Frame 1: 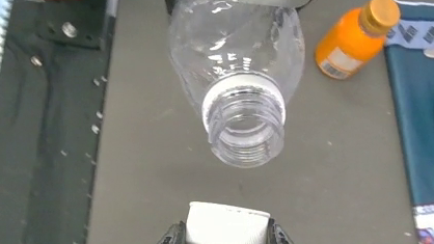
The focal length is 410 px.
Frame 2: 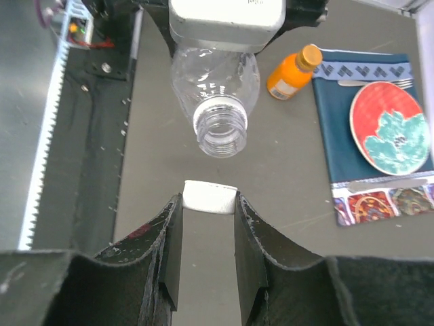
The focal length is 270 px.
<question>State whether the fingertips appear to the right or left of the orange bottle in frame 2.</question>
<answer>Left.</answer>
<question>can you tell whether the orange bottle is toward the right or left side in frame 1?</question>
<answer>Right.</answer>
